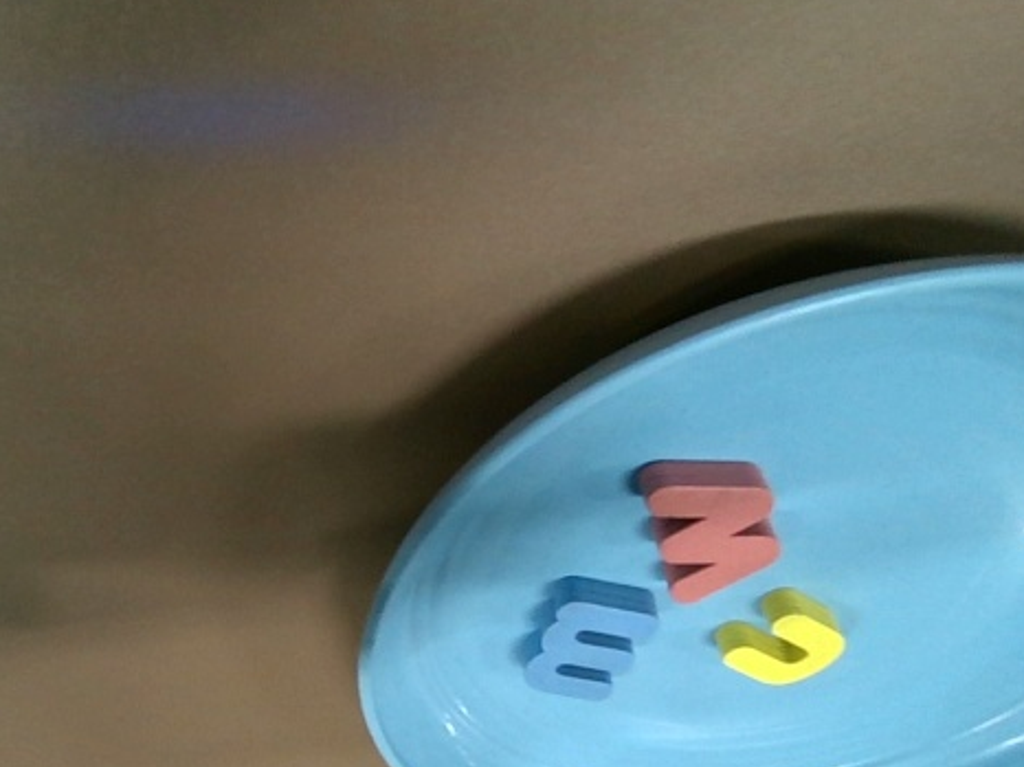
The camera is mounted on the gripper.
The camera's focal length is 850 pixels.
Q1. Please work out how wide the red letter located at column 706, row 528 is. Give it in cm.
A1. 2.4 cm

Q2. What's the straight distance from the blue letter located at column 594, row 636 over to the yellow letter located at column 778, row 640, in cm?
A2. 4.6 cm

Q3. what is distance of the yellow letter located at column 778, row 640 to the camera
Give it in cm.
A3. 20.5 cm

Q4. How far is the blue letter located at column 594, row 636 from where the picture was taken, in cm?
A4. 20.2 cm

